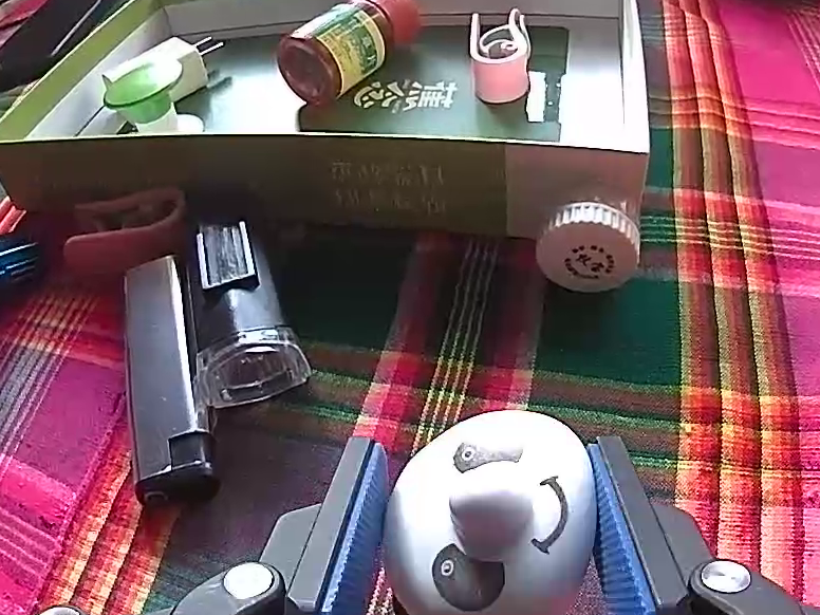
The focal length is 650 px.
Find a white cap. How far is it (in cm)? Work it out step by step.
Position in the image: (590, 243)
Opposite edges: (537, 246), (638, 246)
Size in pixels = 638 - 537 = 101 px
Actual size ≈ 2.6 cm
Distance = focal length * actual size / size in pixels = 650 * 2.6 / 101 = 16.7 cm
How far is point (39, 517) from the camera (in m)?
0.137
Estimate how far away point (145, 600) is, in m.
0.124
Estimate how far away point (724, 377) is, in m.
0.155
